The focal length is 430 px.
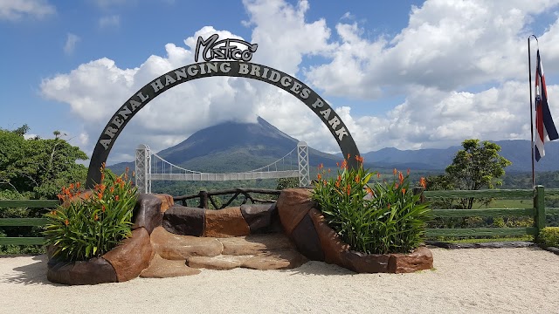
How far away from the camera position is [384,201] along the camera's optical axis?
268 inches

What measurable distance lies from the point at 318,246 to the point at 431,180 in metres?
18.1

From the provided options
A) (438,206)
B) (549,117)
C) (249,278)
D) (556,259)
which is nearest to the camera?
(249,278)

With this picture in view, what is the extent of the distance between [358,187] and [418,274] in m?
1.60

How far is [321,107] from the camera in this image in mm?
11188

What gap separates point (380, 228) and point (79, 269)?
4.37m

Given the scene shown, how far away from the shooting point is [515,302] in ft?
15.8

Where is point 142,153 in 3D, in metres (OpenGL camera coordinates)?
(-6.62, 0.15, -20.92)

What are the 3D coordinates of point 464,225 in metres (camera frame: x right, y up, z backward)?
(8.86, -3.29, -20.72)

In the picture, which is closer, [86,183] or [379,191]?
[379,191]

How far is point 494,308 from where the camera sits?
4.59 meters

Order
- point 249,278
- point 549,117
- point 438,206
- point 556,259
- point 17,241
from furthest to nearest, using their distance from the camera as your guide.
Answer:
point 438,206 > point 549,117 > point 17,241 > point 556,259 > point 249,278

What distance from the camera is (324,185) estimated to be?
7.41m

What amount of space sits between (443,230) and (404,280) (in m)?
2.95

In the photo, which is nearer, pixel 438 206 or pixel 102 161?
pixel 102 161

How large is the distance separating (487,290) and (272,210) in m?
3.96

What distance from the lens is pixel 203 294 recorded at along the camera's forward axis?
17.4 ft

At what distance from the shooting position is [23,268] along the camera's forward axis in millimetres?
7430

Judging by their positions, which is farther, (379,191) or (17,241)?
(17,241)

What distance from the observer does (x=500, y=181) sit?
21.5 meters

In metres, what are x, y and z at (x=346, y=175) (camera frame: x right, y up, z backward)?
(1.13, -0.32, -7.28)

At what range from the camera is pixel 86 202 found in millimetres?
6906

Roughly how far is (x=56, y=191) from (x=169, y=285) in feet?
40.7
